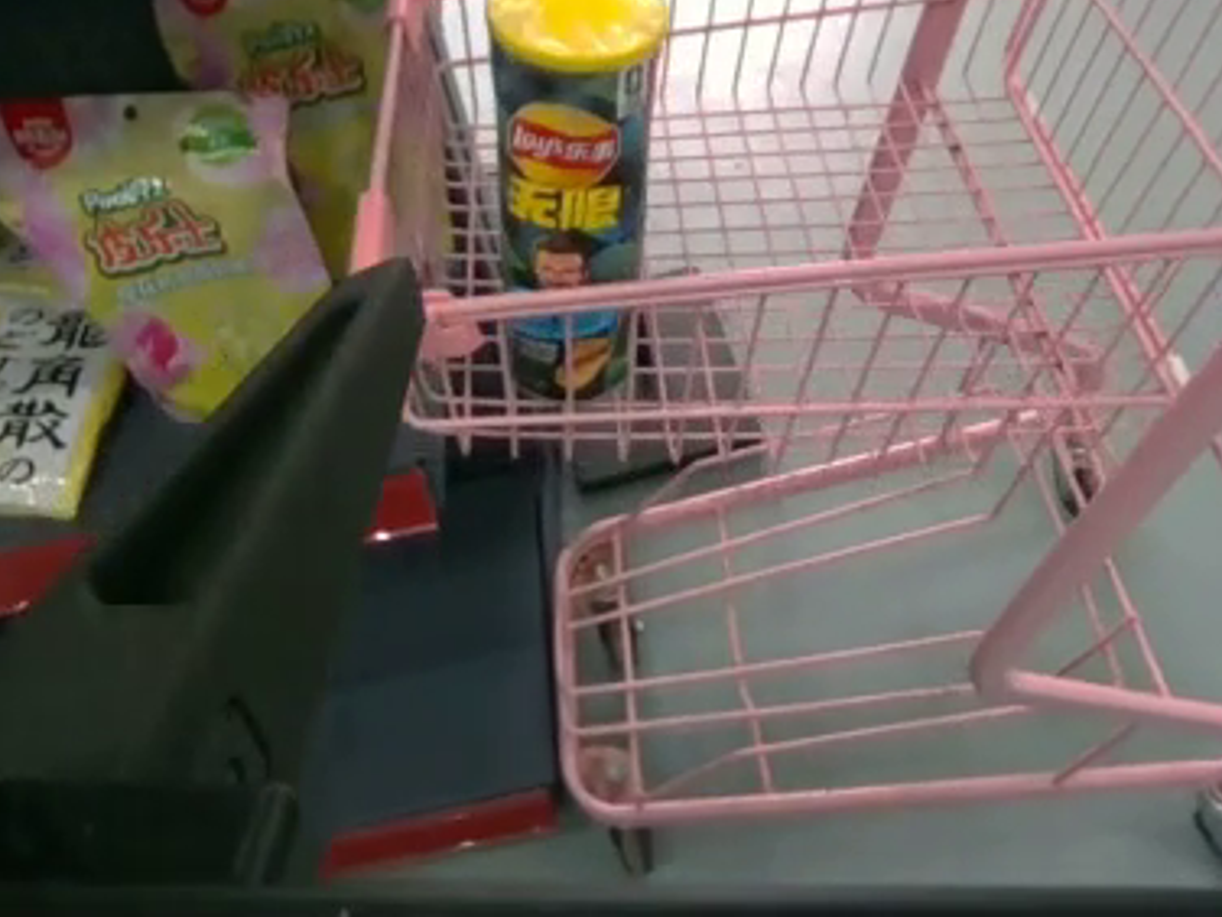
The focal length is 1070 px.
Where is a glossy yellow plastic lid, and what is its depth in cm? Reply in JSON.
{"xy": [576, 17], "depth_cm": 39.5}
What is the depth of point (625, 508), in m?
1.18
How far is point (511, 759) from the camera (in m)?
0.91
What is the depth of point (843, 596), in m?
1.15
